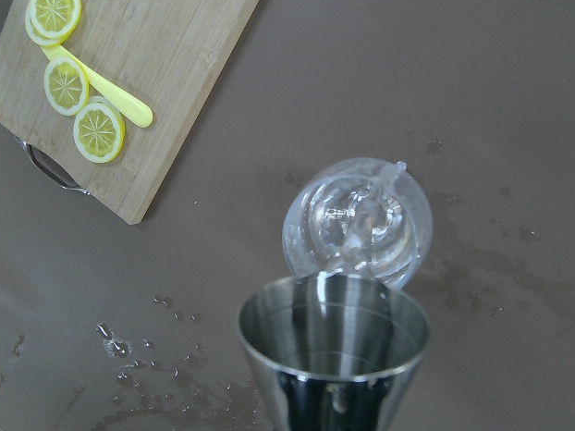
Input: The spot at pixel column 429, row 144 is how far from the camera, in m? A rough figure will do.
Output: About 0.36 m.
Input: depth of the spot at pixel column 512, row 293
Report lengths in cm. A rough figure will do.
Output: About 36 cm.
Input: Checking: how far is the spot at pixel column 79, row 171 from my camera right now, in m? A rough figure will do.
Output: About 0.45 m.
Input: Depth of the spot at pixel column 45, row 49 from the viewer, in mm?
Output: About 441 mm.
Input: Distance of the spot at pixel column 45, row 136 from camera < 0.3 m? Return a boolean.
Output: False
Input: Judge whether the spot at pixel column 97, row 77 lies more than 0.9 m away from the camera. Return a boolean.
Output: False
